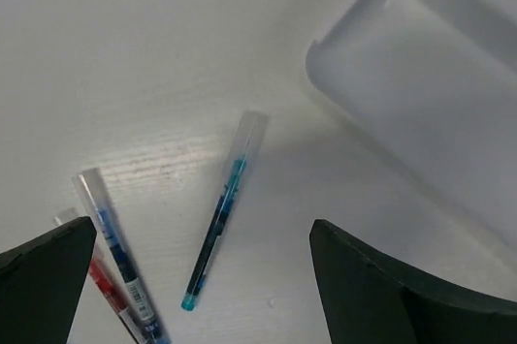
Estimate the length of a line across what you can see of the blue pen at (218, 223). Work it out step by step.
True size ≈ 14.3 cm
Edge pixels: (189, 311), (257, 113)
Size in pixels = √((257 - 189)² + (311 - 113)²) = 209 px
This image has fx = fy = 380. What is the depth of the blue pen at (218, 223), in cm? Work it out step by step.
Distance = focal length · true size / size in pixels = 380 · 14.3 / 209 = 26.0 cm
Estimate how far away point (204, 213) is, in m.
0.26
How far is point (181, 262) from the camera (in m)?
0.27
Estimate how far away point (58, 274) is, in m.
0.12
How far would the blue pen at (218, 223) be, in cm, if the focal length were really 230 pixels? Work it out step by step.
Distance = focal length · true size / size in pixels = 230 · 14.3 / 209 = 15.7 cm
